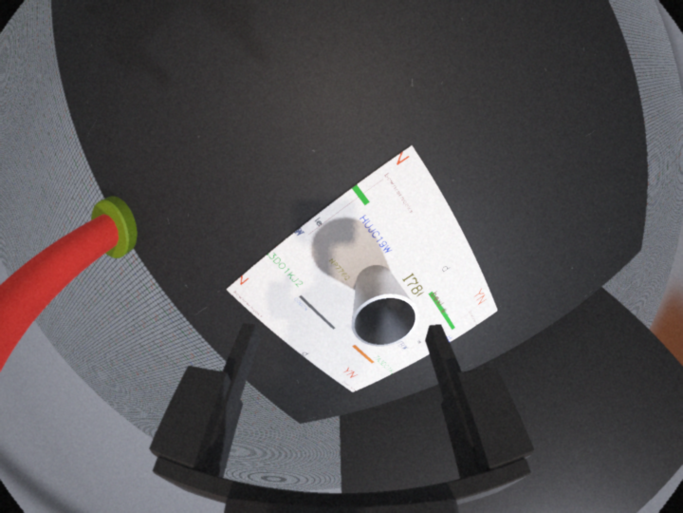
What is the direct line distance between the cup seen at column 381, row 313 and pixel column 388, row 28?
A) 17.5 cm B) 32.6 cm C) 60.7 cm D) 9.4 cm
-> B
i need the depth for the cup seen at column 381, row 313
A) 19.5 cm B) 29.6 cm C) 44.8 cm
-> B
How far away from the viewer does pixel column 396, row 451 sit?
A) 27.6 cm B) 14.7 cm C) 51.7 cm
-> C
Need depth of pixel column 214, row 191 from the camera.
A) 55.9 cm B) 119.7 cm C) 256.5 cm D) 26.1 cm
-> D
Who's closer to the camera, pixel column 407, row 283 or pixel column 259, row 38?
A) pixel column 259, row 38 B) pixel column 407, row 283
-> A
